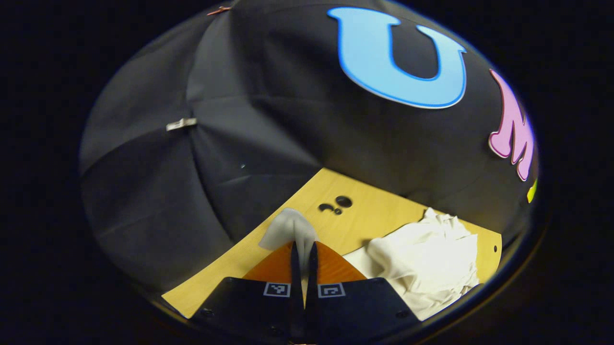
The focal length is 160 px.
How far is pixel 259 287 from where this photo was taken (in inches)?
2.41

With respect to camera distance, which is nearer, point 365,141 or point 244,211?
point 365,141

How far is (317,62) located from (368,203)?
460mm

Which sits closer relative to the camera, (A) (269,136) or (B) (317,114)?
(B) (317,114)

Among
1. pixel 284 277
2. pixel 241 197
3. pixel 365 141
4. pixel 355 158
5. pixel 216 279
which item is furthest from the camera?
pixel 241 197

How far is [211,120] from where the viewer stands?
16.23 inches

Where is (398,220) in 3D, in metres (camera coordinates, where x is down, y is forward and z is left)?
(0.145, 0.378, -0.270)

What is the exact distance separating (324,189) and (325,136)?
185 mm

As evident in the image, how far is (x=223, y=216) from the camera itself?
0.583 m

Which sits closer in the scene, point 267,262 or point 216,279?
point 267,262

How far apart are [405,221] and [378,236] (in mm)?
123

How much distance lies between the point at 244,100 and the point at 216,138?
175mm

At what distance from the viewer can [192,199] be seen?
45.8cm

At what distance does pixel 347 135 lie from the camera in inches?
15.27

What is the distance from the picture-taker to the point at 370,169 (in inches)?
17.24

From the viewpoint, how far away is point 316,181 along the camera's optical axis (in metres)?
0.504

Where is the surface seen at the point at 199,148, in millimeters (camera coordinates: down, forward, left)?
(-114, 436, 377)

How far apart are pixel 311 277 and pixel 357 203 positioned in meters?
0.377

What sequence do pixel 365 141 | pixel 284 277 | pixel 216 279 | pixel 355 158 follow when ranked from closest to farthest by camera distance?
pixel 284 277 → pixel 216 279 → pixel 365 141 → pixel 355 158

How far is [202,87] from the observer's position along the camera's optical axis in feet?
1.106

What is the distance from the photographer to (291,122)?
43.7 cm

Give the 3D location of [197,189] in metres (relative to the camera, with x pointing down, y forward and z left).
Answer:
(0.056, 0.473, 0.413)

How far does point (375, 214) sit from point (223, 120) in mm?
584
